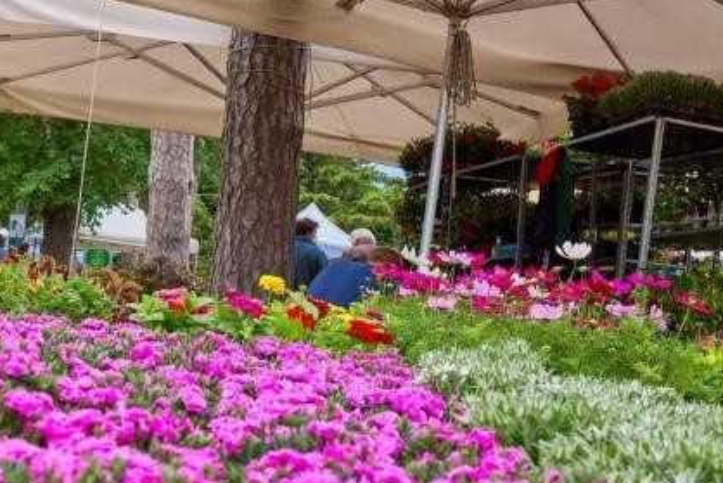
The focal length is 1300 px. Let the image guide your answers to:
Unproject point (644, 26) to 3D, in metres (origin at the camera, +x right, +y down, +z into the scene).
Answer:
(1.71, -1.32, 8.22)

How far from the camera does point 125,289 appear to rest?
19.9 ft

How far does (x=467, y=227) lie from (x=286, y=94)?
194 centimetres

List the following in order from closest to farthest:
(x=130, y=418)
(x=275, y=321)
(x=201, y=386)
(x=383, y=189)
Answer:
(x=130, y=418) < (x=201, y=386) < (x=275, y=321) < (x=383, y=189)

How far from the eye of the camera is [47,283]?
6.00 meters

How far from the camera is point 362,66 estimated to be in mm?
9484

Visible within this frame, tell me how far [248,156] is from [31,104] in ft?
10.6

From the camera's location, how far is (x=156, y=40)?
866 centimetres

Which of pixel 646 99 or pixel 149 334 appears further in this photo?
pixel 646 99

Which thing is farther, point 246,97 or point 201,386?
point 246,97

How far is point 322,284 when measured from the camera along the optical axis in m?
7.94

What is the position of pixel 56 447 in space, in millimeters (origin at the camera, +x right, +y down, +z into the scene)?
(-618, 418, 2591)

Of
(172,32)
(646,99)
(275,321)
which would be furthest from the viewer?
(172,32)

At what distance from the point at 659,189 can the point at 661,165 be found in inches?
8.7

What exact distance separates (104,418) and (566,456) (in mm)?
1051

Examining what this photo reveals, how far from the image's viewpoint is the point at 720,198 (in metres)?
7.83

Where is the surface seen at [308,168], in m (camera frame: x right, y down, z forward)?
(-1.93, -2.63, 46.97)

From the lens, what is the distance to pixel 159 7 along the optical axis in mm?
7157

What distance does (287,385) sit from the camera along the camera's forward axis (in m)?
3.68

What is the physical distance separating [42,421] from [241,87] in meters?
4.90

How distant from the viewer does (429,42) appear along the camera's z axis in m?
8.28

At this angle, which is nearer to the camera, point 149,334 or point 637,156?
point 149,334

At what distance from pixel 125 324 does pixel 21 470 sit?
266cm
